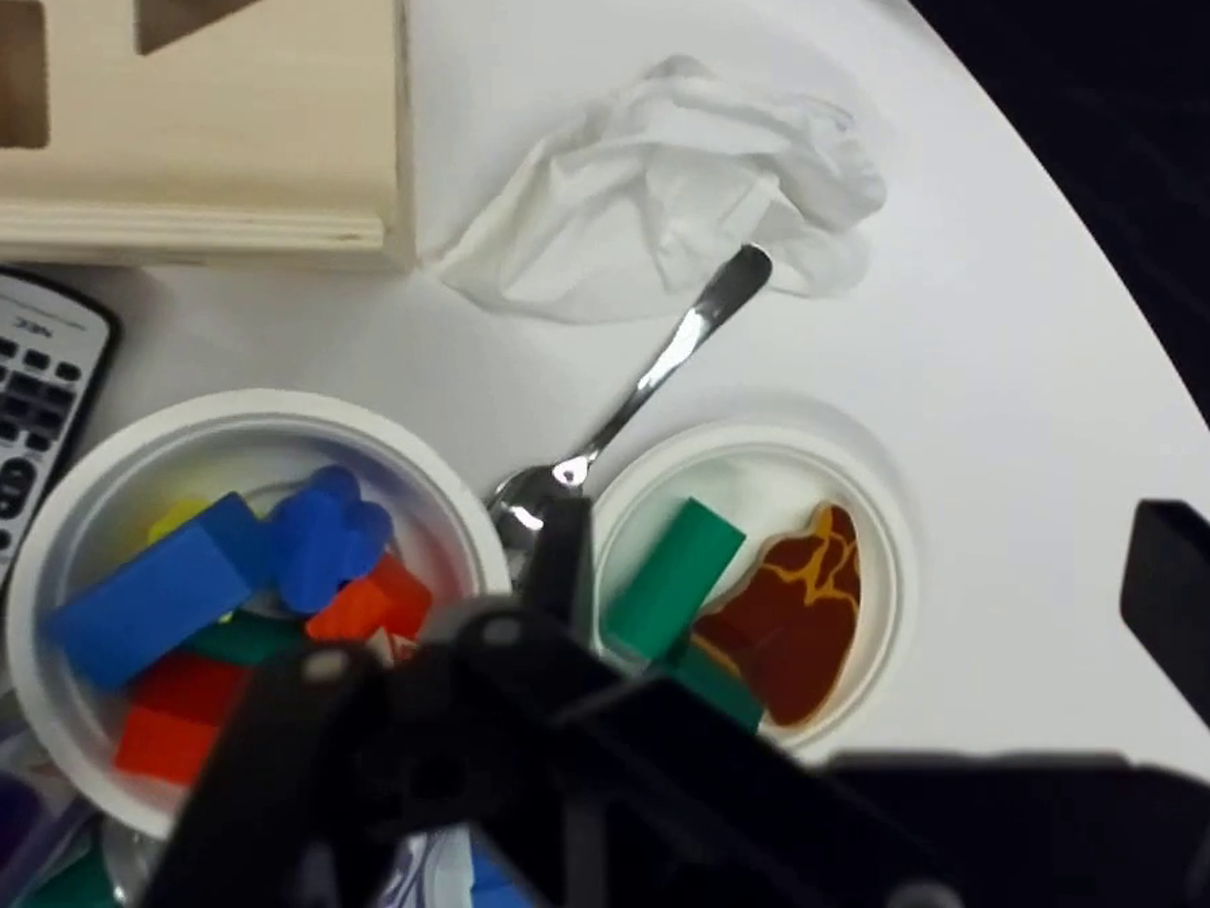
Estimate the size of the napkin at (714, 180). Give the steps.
Real size ≈ 14.6 cm
Endpoints: (486, 208), (873, 161)
Size in pixels = sqrt((873 - 486)^2 + (208 - 161)^2) = 390 px
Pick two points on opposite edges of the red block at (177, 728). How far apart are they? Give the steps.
Real size ≈ 4.0 cm
Endpoints: (163, 779), (198, 656)
Size in pixels = sqrt((198 - 163)^2 + (779 - 656)^2) = 128 px
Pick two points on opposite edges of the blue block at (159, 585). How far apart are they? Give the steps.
Real size ≈ 2.9 cm
Endpoints: (138, 554), (192, 633)
Size in pixels = sqrt((192 - 138)^2 + (633 - 554)^2) = 96 px
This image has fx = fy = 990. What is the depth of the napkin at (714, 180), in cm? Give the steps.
Depth = focal length * real size / size in pixels = 990 * 14.6 / 390 = 37.1 cm
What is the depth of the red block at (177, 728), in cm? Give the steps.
Depth = focal length * real size / size in pixels = 990 * 4.0 / 128 = 30.9 cm
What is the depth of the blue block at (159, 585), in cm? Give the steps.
Depth = focal length * real size / size in pixels = 990 * 2.9 / 96 = 29.9 cm
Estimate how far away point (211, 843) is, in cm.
8.4
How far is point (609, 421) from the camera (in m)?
0.40
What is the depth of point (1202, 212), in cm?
122.4
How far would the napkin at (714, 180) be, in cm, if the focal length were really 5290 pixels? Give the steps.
Depth = focal length * real size / size in pixels = 5290 * 14.6 / 390 = 198.0 cm
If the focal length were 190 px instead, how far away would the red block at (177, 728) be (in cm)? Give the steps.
Depth = focal length * real size / size in pixels = 190 * 4.0 / 128 = 5.9 cm
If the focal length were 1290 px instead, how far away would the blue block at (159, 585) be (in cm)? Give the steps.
Depth = focal length * real size / size in pixels = 1290 * 2.9 / 96 = 39.0 cm
